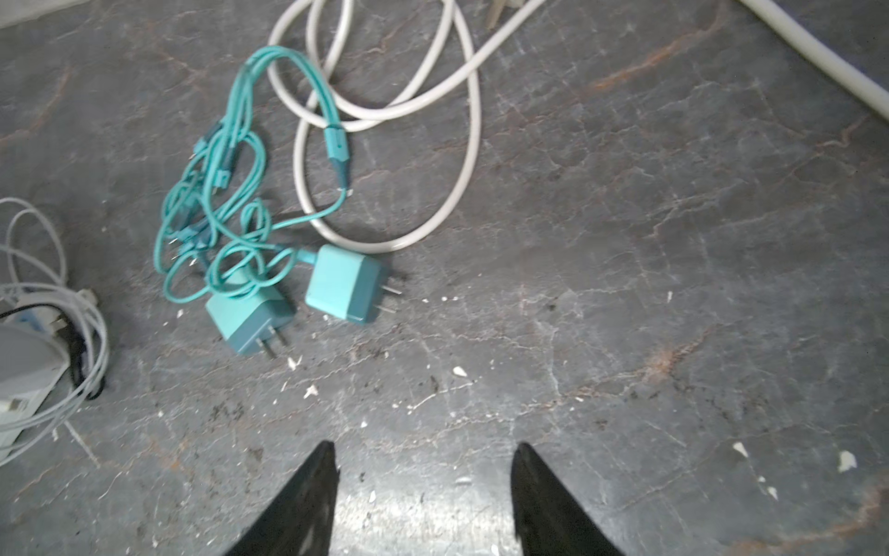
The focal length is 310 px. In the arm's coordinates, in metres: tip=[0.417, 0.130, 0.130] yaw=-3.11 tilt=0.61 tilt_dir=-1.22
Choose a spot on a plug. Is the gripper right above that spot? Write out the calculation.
Plug: at (248, 317)
Spot straight below the gripper: (460, 377)
Gap right in the picture ≈ -0.143 m
Gap up in the picture ≈ 0.039 m
Picture right, in the arm's axes = (cos(yaw), sin(yaw)) = (cos(-3.11), sin(-3.11)) = (-1.000, -0.032)
Picture up, in the arm's axes = (-sin(yaw), cos(yaw)) = (0.032, -1.000)
Move = gap right × picture right + gap up × picture up = -0.143 × (-1.000, -0.032) + 0.039 × (0.032, -1.000) = (0.144, -0.034) m
Goal = tip + move = (0.417, 0.130) + (0.144, -0.034) = (0.561, 0.096) m
Length of the move = √(0.144² + (-0.034)²) = 0.148 m
Lined up (within 0.02 m)? 0.148 ≥ 0.02, so no
